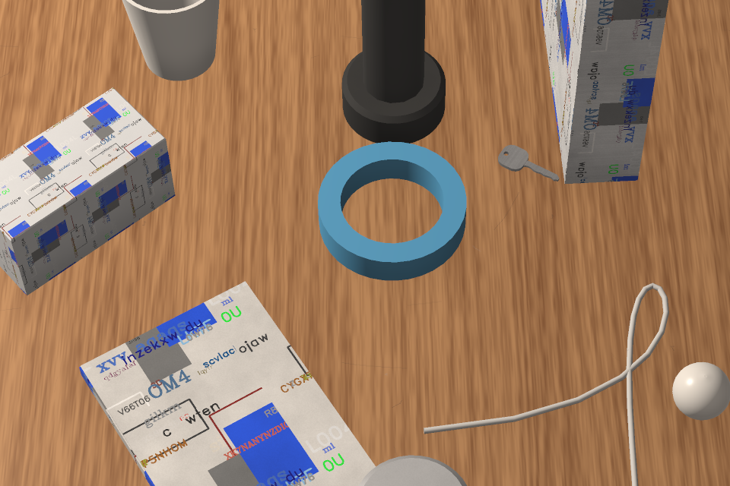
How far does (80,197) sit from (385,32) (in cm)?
24.7

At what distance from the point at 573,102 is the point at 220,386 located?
1.053ft

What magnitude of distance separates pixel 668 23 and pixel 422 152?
24.7cm

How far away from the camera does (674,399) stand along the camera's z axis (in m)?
1.315

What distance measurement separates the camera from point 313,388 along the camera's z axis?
4.362 ft

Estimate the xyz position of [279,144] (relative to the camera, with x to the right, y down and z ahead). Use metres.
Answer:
(-0.065, -0.075, 1.465)

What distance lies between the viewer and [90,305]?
1.385m

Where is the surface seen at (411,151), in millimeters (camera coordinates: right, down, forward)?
(35, -68, 1429)

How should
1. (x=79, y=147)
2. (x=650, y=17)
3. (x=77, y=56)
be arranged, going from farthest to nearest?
1. (x=77, y=56)
2. (x=79, y=147)
3. (x=650, y=17)

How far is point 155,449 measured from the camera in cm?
130.4

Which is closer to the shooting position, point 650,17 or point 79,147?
point 650,17

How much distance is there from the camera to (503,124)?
1.473 metres

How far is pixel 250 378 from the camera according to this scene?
4.379 ft

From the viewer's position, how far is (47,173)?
4.474ft

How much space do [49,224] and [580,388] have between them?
390 millimetres

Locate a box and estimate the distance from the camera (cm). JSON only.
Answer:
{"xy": [79, 188], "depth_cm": 135.6}

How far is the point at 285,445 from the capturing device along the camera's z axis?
1.304 meters

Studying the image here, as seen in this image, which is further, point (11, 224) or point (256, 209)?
point (256, 209)
